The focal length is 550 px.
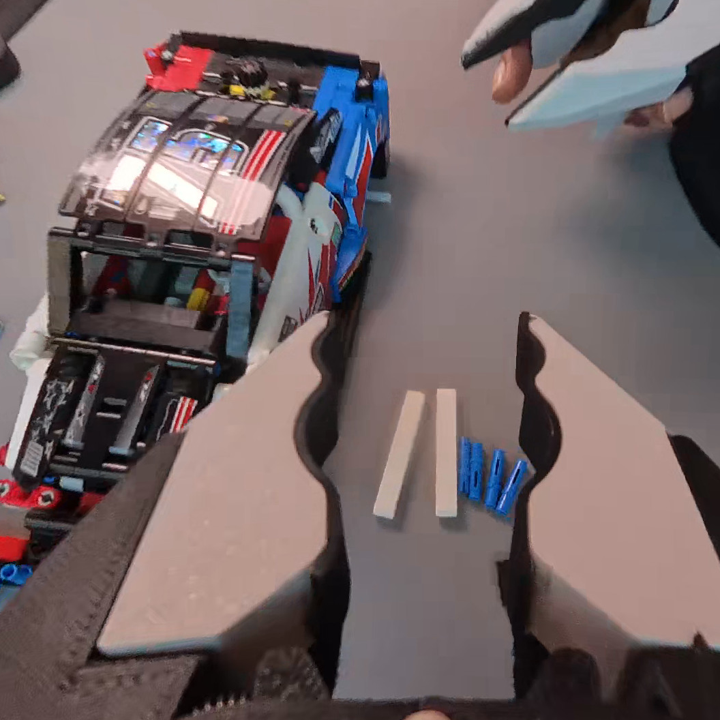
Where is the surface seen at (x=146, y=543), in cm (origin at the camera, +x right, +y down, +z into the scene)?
(-2.8, 2.5, 7.8)

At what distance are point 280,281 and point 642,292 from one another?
175mm

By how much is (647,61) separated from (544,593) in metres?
0.198

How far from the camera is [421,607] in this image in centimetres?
19.8

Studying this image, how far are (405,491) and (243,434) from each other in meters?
0.137

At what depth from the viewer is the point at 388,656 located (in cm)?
19.2

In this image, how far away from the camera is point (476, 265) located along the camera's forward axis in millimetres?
271

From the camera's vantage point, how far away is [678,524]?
71 mm

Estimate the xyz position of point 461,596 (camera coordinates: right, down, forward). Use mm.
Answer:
(39, 88, 199)

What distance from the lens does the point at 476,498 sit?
0.213 m

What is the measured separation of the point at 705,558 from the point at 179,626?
66 millimetres

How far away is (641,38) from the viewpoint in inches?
7.38

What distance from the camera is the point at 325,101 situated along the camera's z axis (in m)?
0.260

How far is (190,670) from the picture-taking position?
0.203ft

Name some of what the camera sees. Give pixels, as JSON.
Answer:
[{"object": "partly built lego car", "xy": [202, 268]}]
